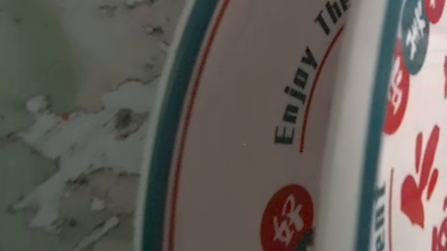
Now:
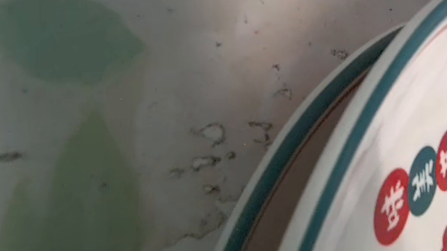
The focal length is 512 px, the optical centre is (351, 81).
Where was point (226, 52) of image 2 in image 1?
out of view
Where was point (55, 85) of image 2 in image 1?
out of view
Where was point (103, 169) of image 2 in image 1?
[15, 1]
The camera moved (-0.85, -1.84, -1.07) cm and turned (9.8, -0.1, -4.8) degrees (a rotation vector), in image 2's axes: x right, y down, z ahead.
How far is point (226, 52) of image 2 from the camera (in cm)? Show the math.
Match in image 1: out of view, so can't triangulate
Depth ≈ 11.9 cm
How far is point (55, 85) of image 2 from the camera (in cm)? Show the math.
Match in image 1: out of view, so can't triangulate
Depth ≈ 9.3 cm
